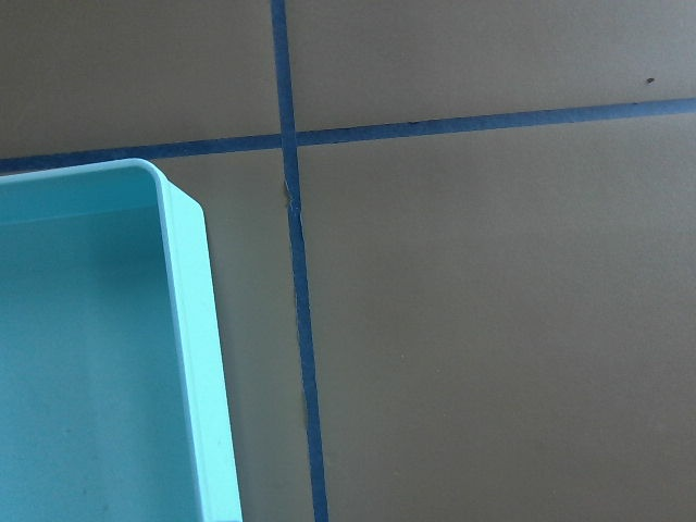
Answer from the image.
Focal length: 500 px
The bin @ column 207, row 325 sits 32.5 cm from the camera.
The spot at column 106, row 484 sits 35.8 cm from the camera.
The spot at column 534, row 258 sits 36.3 cm from the camera.
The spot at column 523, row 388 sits 36.4 cm from the camera.
